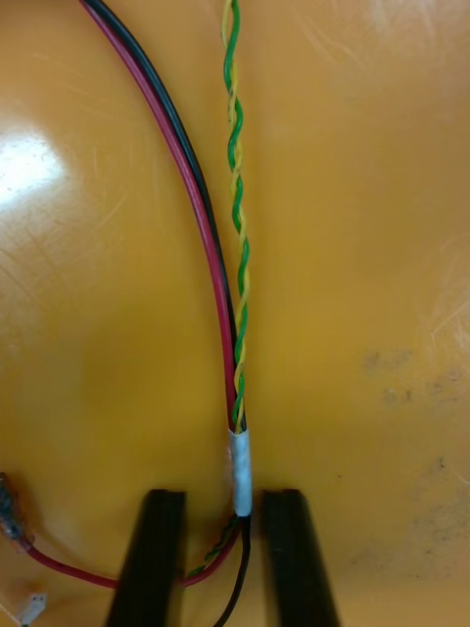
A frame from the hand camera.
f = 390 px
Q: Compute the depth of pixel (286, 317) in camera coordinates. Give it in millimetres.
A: 79
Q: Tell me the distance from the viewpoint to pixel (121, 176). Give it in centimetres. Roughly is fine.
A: 7
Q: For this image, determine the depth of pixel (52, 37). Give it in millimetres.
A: 62
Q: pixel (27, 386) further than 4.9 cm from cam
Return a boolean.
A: true
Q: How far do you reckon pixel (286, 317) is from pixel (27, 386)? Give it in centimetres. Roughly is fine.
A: 6
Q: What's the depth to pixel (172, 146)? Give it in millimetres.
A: 67
